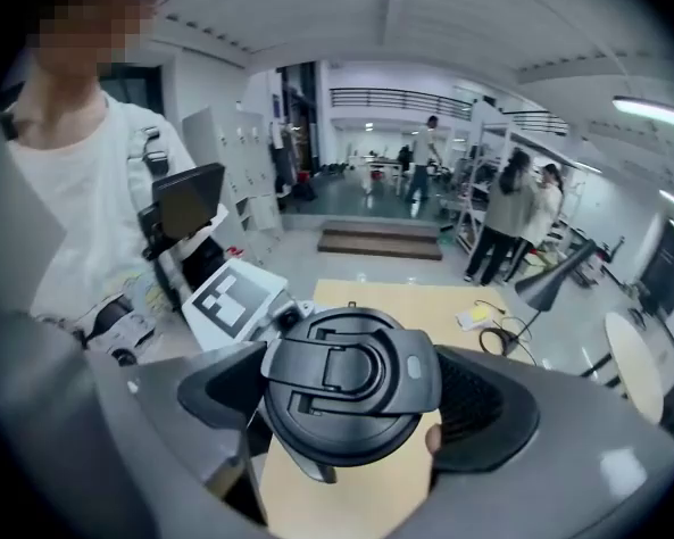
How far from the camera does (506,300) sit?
1.514m

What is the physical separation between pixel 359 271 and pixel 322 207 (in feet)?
5.368

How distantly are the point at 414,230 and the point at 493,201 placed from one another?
1.230m

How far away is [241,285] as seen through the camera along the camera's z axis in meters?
0.143

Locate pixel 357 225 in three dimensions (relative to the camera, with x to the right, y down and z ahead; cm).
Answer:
(31.8, -68.9, 261.9)

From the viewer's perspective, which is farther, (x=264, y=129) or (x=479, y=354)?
(x=264, y=129)

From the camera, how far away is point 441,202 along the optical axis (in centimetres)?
284.4

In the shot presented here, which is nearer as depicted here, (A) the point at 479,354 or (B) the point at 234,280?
(A) the point at 479,354

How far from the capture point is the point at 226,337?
11.5cm

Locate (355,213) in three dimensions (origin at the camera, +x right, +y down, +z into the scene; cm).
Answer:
(30.8, -97.2, 284.5)

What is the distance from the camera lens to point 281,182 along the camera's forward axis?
295.4 centimetres

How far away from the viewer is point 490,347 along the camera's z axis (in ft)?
1.648

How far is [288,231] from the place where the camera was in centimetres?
287.2

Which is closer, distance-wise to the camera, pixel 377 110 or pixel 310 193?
pixel 310 193

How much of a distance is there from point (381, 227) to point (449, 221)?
1.284 meters

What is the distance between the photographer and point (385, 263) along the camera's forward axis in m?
2.192

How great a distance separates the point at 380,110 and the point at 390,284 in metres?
6.034

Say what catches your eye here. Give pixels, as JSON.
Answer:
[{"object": "black lid", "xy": [351, 376]}]
